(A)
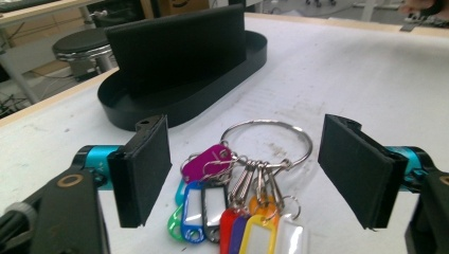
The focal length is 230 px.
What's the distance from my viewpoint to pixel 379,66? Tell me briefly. 13.6 in from the camera.
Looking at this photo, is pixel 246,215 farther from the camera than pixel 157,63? No.
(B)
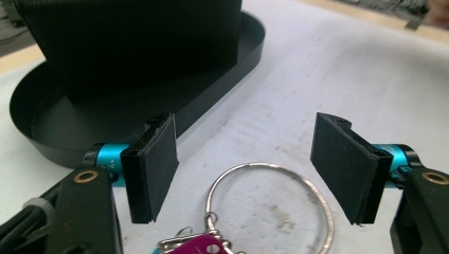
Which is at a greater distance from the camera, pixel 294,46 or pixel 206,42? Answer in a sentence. I'd go with pixel 294,46.
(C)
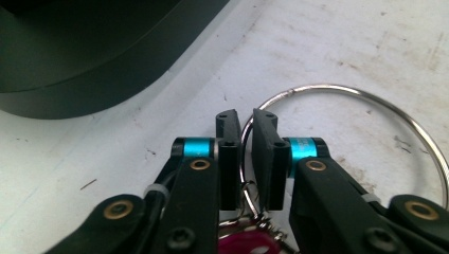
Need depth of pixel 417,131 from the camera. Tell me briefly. About 4.4 in from the camera.
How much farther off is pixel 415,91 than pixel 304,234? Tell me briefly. 2.0 in farther.
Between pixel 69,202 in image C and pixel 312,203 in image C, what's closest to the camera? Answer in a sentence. The nearer one is pixel 312,203 in image C.
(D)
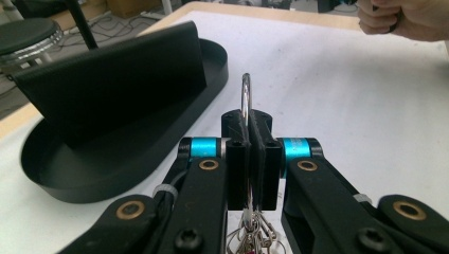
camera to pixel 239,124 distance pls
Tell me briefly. 4.0 in from the camera.
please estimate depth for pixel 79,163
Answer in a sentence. I'd estimate 10.0 in.
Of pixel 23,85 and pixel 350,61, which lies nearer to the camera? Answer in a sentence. Pixel 23,85 is closest.
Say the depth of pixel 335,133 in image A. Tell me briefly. Somewhere near 3.8 in.
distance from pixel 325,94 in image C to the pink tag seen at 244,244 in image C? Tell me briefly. Around 3.4 in.
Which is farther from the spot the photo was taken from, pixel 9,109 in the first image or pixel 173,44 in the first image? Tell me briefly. Looks like pixel 9,109 in the first image.
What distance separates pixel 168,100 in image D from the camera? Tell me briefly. 12.1 in from the camera.
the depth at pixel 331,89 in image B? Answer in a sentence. I'd say 10.6 in.
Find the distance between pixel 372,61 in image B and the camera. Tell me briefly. Approximately 12.4 in.
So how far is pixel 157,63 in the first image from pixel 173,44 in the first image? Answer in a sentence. That's roughly 1.4 in.
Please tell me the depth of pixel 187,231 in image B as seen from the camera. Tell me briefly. Maybe 6.2 in.
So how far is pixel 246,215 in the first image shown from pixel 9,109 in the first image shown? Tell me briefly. About 80.8 in.
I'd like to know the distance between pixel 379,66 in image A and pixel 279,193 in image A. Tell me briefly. Best guess: 11.4 in.
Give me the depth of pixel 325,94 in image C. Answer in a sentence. It's 4.8 in away.
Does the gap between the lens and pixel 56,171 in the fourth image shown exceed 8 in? Yes.
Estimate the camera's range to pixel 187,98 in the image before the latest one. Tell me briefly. Roughly 4.9 in from the viewpoint.
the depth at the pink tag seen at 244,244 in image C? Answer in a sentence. It's roughly 3.1 in from the lens.
